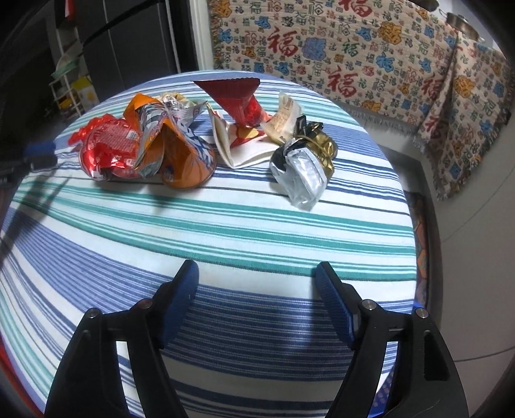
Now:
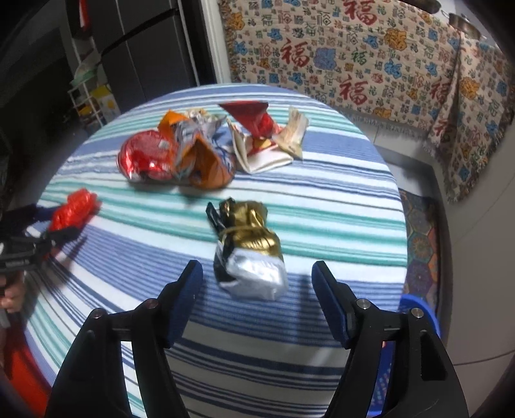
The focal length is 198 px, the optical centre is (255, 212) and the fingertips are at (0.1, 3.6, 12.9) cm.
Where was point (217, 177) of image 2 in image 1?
[193, 173]
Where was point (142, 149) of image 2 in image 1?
[106, 141]
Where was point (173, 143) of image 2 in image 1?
[139, 132]
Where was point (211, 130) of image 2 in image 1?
[188, 117]
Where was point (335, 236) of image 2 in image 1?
[338, 246]
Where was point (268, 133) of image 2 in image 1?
[255, 121]
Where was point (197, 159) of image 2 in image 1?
[167, 151]
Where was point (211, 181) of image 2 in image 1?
[185, 179]
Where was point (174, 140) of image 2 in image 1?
[139, 128]
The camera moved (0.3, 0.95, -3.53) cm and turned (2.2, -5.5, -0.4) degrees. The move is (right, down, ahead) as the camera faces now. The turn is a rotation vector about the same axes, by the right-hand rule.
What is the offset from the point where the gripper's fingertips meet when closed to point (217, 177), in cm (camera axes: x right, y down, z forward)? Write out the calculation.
Match in image 1: (193, 173)
Lens distortion: small
With the camera's turn undone = (193, 173) rotated by (-2.2, 5.5, 0.4) degrees = (214, 181)
Shift in y = 181 - 177 = 4 px, too small to triangulate
Depth ≈ 17.7 cm
Right of the camera = (x - centre x) × depth / focal length = (217 - 255) × 17.7 / 198 = -3.4 cm
Down from the camera = (y - centre y) × depth / focal length = (177 - 212) × 17.7 / 198 = -3.1 cm
Offset = (right, down, depth) - fingertips = (-3.4, -3.1, 17.7) - (0.1, 3.6, 12.9) = (-3.5, -6.7, 4.8) cm
Between the fingers? no
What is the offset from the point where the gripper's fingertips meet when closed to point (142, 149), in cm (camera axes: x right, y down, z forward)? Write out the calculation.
Match in image 1: (106, 141)
Lens distortion: too large to triangulate
Depth ≈ 17.7 cm
Right of the camera ≈ -11.9 cm
Down from the camera ≈ -6.7 cm
Offset = (right, down, depth) - fingertips = (-11.9, -6.7, 17.7) - (0.1, 3.6, 12.9) = (-12.0, -10.3, 4.8) cm
Between the fingers? no
